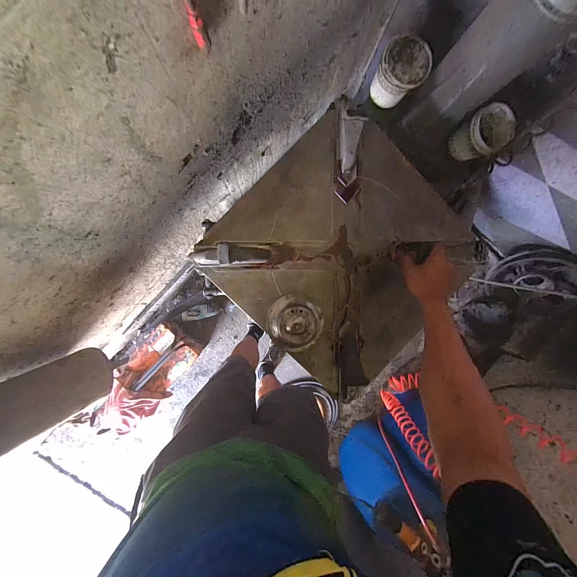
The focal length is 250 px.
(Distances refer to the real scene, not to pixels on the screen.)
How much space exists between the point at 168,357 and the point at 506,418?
154.8 centimetres

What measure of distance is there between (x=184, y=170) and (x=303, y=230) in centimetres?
29.7

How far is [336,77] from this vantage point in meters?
0.879

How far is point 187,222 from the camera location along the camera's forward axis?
752 mm

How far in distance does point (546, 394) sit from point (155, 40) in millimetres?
1858

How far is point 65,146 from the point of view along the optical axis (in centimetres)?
29.2

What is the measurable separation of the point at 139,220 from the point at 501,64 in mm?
883

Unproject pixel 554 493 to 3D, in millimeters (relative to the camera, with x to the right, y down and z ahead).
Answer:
(1016, 782, 950)

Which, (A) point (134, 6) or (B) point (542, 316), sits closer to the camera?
(A) point (134, 6)

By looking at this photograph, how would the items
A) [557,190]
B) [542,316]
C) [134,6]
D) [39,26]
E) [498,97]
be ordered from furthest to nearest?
[542,316]
[557,190]
[498,97]
[134,6]
[39,26]

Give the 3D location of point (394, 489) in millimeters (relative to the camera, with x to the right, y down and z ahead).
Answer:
(440, 832, 1031)

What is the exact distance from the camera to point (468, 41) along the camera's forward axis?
59.7cm

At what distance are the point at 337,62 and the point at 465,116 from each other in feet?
1.400

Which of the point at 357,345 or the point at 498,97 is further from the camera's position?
the point at 498,97

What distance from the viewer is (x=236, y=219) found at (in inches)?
23.81

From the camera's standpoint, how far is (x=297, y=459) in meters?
0.461

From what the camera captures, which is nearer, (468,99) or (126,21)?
(126,21)

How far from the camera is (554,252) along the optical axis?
123.8cm

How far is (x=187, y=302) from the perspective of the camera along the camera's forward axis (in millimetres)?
1235

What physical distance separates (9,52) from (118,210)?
0.259 metres

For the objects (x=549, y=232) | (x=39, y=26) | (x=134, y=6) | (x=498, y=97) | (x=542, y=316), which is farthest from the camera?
(x=542, y=316)

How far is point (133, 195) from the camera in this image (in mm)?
448

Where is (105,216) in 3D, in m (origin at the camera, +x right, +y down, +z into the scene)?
(-0.319, -0.125, 0.433)
